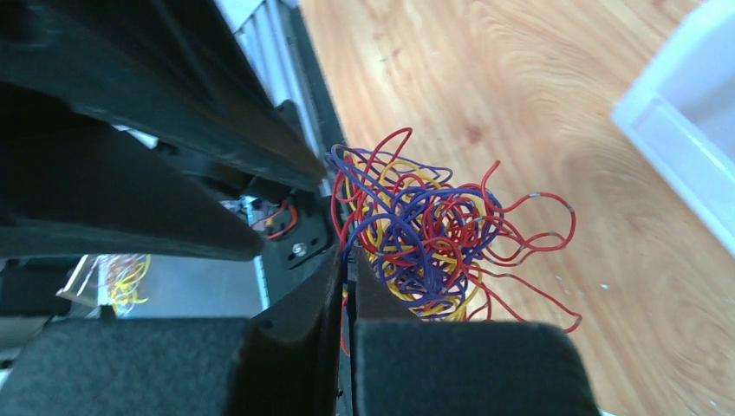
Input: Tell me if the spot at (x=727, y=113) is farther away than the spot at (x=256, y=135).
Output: Yes
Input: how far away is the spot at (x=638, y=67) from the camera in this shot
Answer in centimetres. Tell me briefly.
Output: The depth at the spot at (x=638, y=67) is 24.0 cm.
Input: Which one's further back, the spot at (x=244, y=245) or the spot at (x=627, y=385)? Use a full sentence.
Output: Out of the spot at (x=244, y=245) and the spot at (x=627, y=385), the one further from the camera is the spot at (x=627, y=385).
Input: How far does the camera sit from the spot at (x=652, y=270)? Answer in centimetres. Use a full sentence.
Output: Looking through the camera, the spot at (x=652, y=270) is about 21.4 cm away.
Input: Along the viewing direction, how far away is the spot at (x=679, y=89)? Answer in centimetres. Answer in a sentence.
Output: The camera's distance to the spot at (x=679, y=89) comes out to 19.6 cm.
